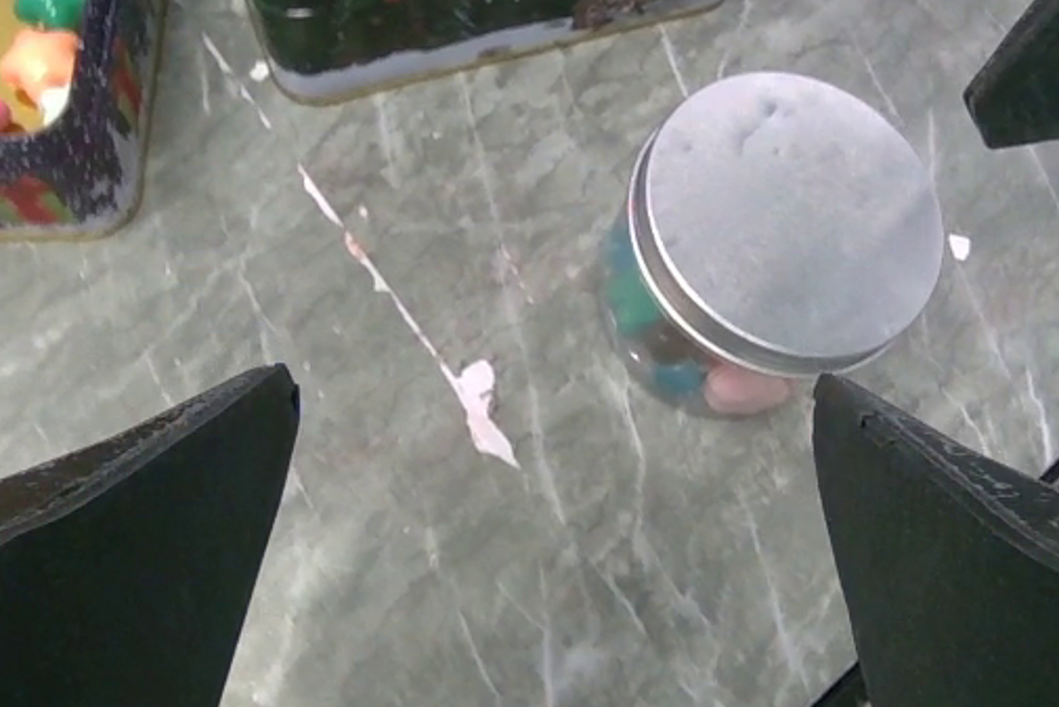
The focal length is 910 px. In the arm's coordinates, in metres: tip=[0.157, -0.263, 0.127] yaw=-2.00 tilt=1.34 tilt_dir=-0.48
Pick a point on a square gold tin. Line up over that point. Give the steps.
Square gold tin: pixel (370, 30)
Going straight down, the gripper lands at: (477, 527)
Offset right in the picture ≈ -0.045 m
Offset up in the picture ≈ 0.137 m
Picture right, in the arm's axes = (cos(yaw), sin(yaw)) = (cos(-2.00), sin(-2.00)) = (-0.416, -0.909)
Picture up, in the arm's axes = (-sin(yaw), cos(yaw)) = (0.909, -0.416)
Move = offset right * picture right + offset up * picture up = -0.045 * (-0.416, -0.909) + 0.137 * (0.909, -0.416) = (0.143, -0.016) m
Goal = tip + move = (0.157, -0.263) + (0.143, -0.016) = (0.300, -0.279) m
Length of the move = sqrt(0.143^2 + (-0.016)^2) = 0.144 m
Lined up before moving (within 0.02 m)? 0.144 >= 0.02, so no
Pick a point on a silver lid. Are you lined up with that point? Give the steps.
Silver lid: pixel (783, 215)
Going straight down, the gripper lands at: (477, 527)
Offset right in the picture ≈ 0.066 m
Offset up in the picture ≈ 0.068 m
Picture right, in the arm's axes = (cos(yaw), sin(yaw)) = (cos(-2.00), sin(-2.00)) = (-0.416, -0.909)
Picture up, in the arm's axes = (-sin(yaw), cos(yaw)) = (0.909, -0.416)
Move = offset right * picture right + offset up * picture up = 0.066 * (-0.416, -0.909) + 0.068 * (0.909, -0.416) = (0.034, -0.088) m
Goal = tip + move = (0.157, -0.263) + (0.034, -0.088) = (0.191, -0.351) m
Length of the move = sqrt(0.034^2 + (-0.088)^2) = 0.094 m
Lined up (within 0.02 m)? 0.094 >= 0.02, so no
